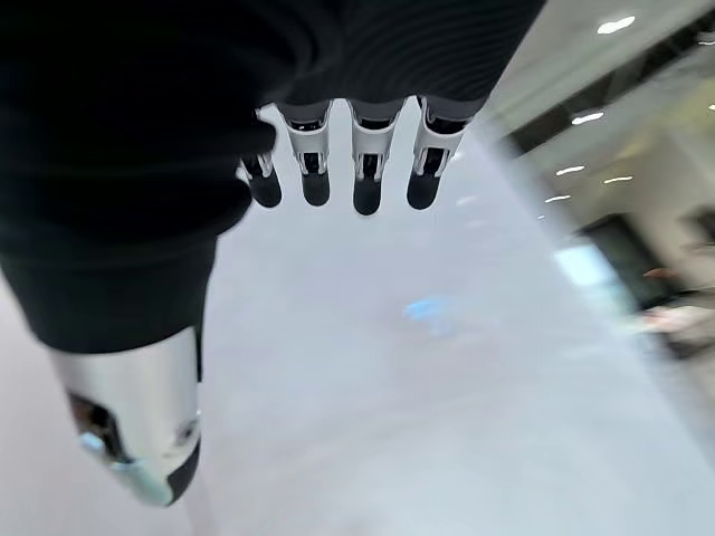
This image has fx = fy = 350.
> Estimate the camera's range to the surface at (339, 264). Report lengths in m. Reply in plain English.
I'd estimate 0.519 metres.
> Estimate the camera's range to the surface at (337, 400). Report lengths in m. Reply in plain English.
I'd estimate 0.490 metres.
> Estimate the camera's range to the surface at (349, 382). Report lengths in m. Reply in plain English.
I'd estimate 0.487 metres.
